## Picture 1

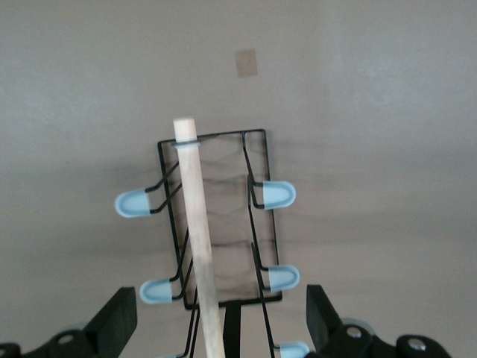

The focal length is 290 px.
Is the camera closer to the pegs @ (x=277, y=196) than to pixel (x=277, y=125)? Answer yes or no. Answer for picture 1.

Yes

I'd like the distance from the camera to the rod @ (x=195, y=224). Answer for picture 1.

190 millimeters

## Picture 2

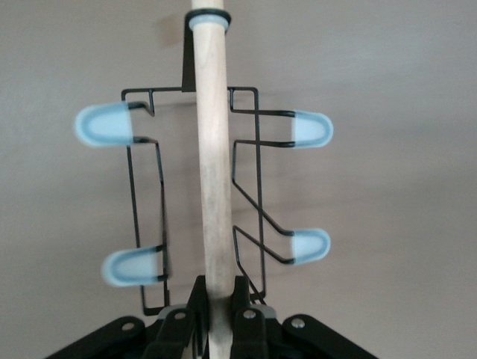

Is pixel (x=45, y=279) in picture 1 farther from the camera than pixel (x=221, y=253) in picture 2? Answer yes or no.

Yes

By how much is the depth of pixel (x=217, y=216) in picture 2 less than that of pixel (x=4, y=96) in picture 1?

208 millimeters

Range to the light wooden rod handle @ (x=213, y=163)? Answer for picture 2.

134 millimeters

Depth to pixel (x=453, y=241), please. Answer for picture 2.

374 millimeters

